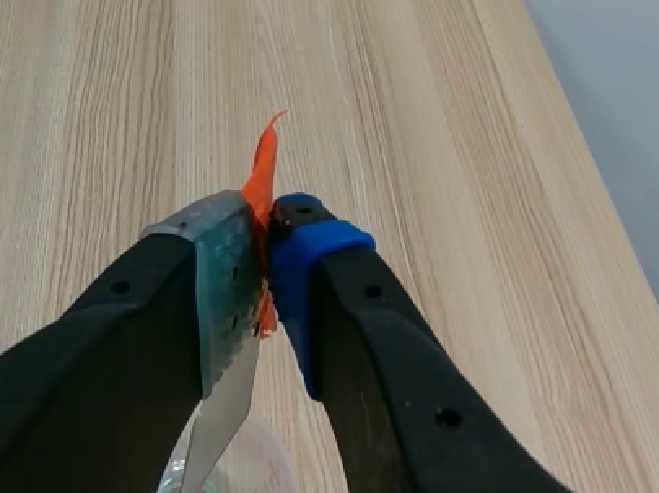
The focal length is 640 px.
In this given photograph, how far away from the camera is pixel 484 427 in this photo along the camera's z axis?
6.6 cm

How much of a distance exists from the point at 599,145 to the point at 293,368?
602 millimetres

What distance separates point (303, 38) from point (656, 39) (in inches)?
16.41

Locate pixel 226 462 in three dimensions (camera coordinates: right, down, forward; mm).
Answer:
(-60, 126, 381)

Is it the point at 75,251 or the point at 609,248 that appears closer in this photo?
the point at 75,251

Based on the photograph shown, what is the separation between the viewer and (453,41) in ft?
2.10

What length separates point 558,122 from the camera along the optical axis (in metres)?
0.62

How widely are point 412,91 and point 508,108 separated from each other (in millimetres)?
100

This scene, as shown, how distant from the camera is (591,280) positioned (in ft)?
1.74

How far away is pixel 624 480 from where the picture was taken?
17.71 inches

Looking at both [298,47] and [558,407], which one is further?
[298,47]

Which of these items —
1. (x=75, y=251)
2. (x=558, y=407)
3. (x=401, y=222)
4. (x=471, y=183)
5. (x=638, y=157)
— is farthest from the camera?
(x=638, y=157)

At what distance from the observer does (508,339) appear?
48.1 centimetres

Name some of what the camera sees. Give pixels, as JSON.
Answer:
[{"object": "strip", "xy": [217, 428]}]

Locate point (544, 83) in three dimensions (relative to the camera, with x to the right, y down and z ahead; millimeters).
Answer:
(222, -168, 646)

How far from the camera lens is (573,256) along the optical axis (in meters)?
0.54

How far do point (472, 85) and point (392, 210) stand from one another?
0.610 feet

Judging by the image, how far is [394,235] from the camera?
500 mm
